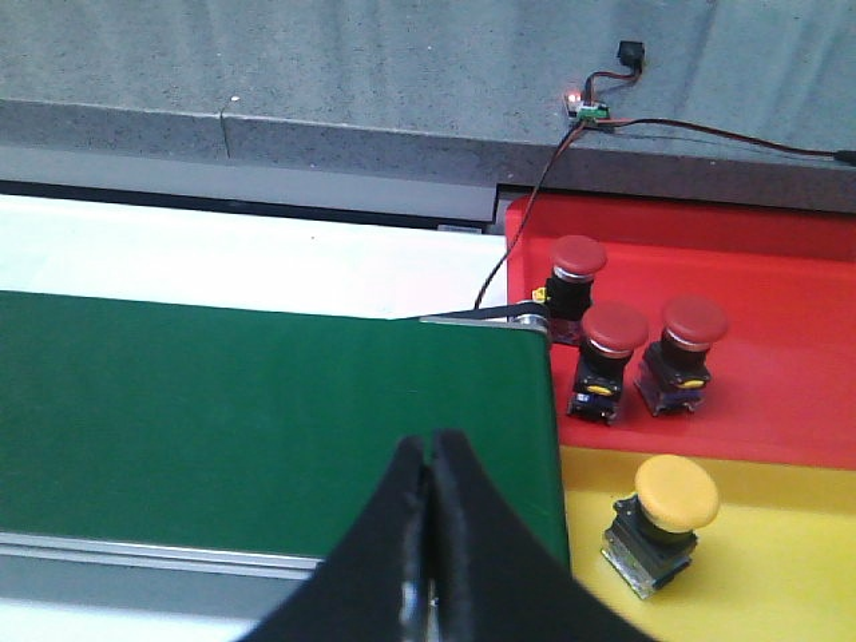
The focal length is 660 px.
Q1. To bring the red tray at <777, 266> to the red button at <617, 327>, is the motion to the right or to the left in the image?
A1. left

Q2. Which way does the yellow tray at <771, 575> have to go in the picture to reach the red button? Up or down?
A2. up

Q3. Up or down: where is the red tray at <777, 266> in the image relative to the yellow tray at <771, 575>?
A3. up

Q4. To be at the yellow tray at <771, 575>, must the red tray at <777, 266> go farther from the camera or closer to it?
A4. closer

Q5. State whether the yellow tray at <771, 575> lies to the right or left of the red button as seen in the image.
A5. right

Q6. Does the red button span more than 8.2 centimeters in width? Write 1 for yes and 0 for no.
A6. 0

